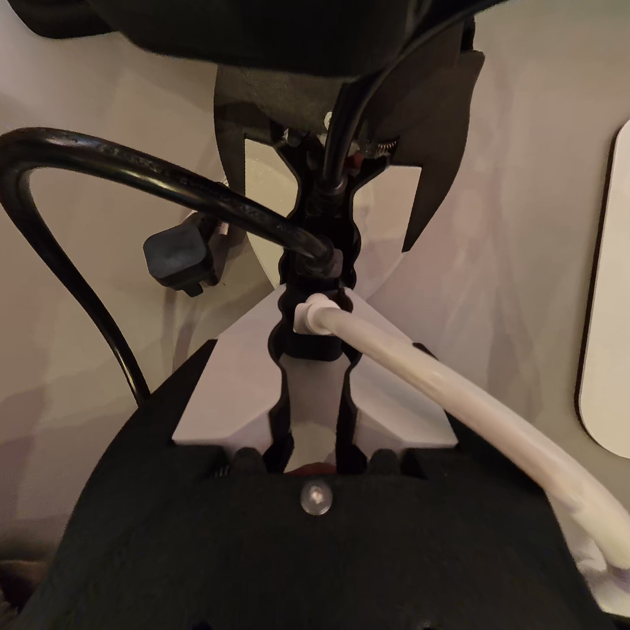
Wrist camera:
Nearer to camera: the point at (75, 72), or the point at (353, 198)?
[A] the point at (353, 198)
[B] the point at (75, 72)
[A] the point at (353, 198)
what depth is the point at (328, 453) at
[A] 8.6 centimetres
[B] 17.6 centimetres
[B] 17.6 centimetres
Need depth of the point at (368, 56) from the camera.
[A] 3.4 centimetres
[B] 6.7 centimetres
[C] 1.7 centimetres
[A] 3.4 centimetres
